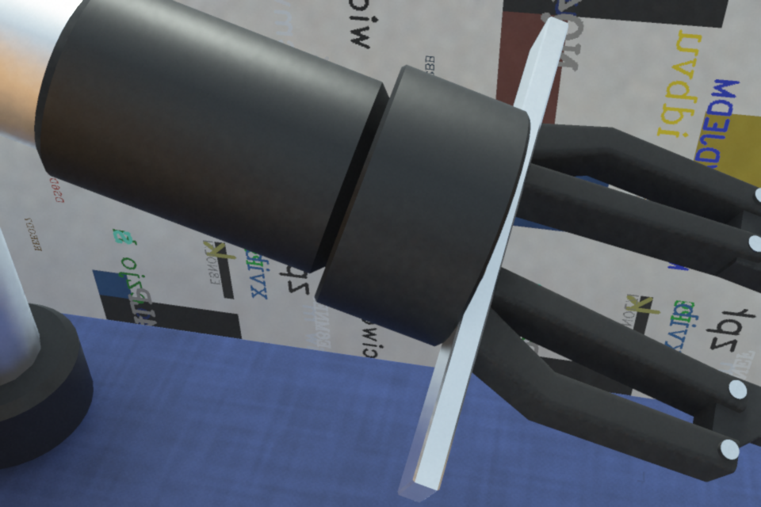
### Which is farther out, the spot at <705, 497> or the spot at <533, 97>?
The spot at <705, 497>.

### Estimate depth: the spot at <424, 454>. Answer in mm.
192 millimeters.

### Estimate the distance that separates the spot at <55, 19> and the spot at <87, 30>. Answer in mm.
11 millimeters.

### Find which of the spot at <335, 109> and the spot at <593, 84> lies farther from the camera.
The spot at <593, 84>.

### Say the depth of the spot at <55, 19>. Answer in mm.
203 millimeters.

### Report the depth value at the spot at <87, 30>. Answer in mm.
198 millimeters.

